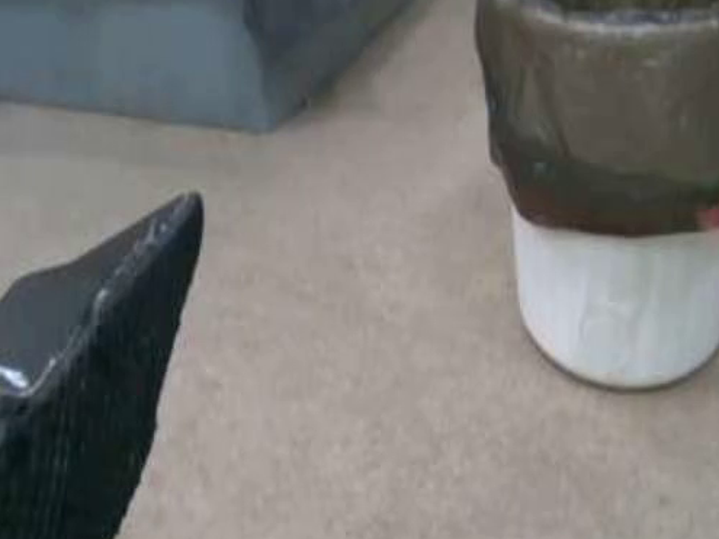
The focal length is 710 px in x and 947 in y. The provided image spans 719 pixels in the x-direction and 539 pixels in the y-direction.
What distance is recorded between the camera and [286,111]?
3.549ft

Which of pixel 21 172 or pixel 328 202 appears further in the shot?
pixel 21 172

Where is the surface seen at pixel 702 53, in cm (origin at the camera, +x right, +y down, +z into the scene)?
(22.3, -10.5, 44.5)

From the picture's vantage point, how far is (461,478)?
0.567 m

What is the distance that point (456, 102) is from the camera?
42.15 inches

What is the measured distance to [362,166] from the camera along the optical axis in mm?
958

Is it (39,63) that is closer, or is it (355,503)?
(355,503)

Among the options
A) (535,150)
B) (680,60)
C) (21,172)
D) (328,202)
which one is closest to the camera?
(680,60)

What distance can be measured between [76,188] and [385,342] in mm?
528

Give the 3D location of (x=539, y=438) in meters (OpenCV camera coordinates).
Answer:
(0.149, 0.103, 0.584)

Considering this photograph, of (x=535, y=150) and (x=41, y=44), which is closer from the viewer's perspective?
(x=535, y=150)

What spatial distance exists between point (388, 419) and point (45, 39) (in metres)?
0.835

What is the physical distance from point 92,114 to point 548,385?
2.801 feet

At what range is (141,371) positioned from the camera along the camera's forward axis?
10.8 centimetres

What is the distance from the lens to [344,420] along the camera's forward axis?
0.632 m

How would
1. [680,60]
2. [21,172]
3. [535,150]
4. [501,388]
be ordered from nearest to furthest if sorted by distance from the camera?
[680,60] < [535,150] < [501,388] < [21,172]

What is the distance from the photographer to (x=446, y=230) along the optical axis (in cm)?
82.4

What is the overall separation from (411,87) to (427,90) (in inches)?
1.16

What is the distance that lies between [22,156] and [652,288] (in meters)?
0.919

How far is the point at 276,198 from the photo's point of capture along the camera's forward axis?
924 millimetres

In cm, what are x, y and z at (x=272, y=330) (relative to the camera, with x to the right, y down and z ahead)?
(-8.5, 4.5, 73.2)

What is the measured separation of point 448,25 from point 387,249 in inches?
23.66

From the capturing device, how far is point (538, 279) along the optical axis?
0.616 m
